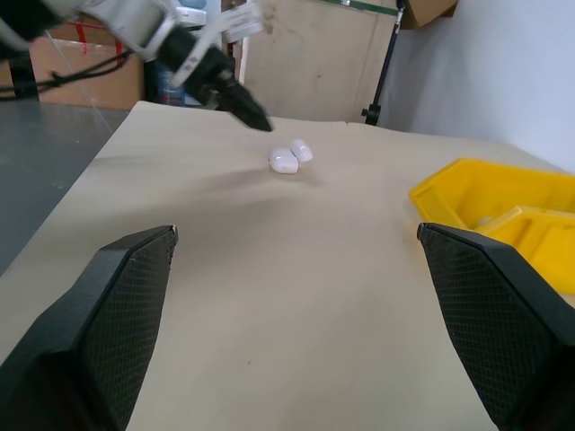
[request] whether pixel column 207, row 58 is farther from the viewer than pixel column 191, row 185
[reply] Nope
[request] Depth check: which is nearer the camera, pixel column 260, row 230 or pixel column 282, row 19?
[reply] Pixel column 260, row 230
[request] What's the range from the camera to pixel column 462, row 15? (Unit: inches) No need to be exact. Spell it out.
[reply] Thirty-nine inches
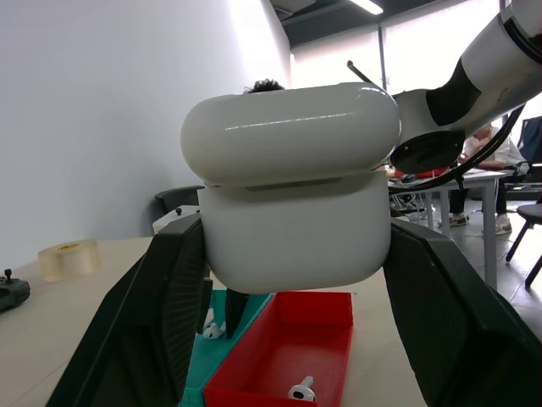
[request] whether pixel column 252, row 257 is farther from the viewer than pixel column 340, row 370
[reply] Nope
[request] Depth check: which is nearer the camera, pixel column 527, row 88 or pixel column 192, row 232?
[reply] Pixel column 192, row 232
[request] What's the range from the camera to pixel column 481, row 41? (Unit: inches) No need to be exact. Spell it out.
[reply] Eleven inches
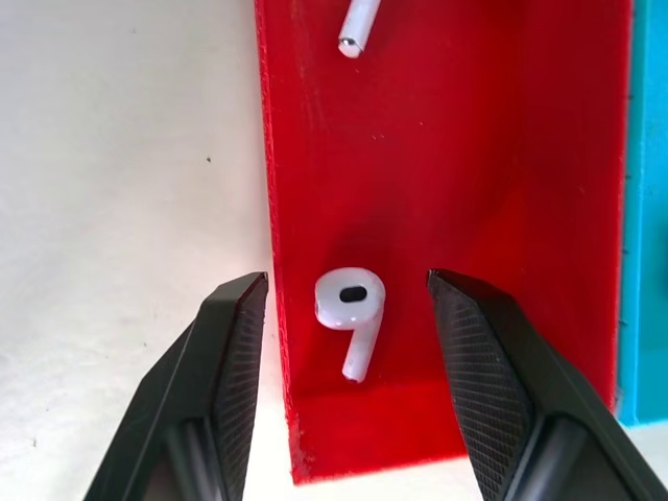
[request] What's the range from the camera to pixel column 223, row 96? (Unit: inches) No need to be exact. Spell it out.
[reply] Five inches
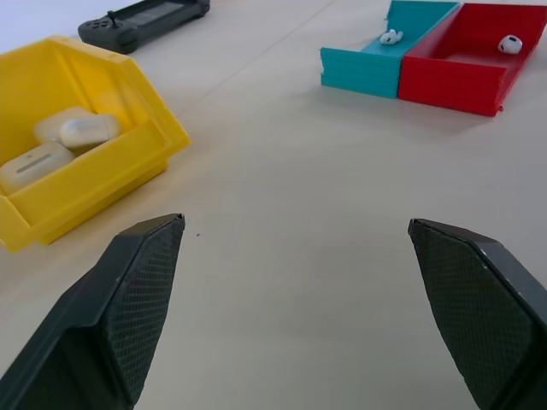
[request] What's the range from the camera to pixel column 152, row 295? (Unit: inches) No need to be exact. Spell it out.
[reply] Three inches
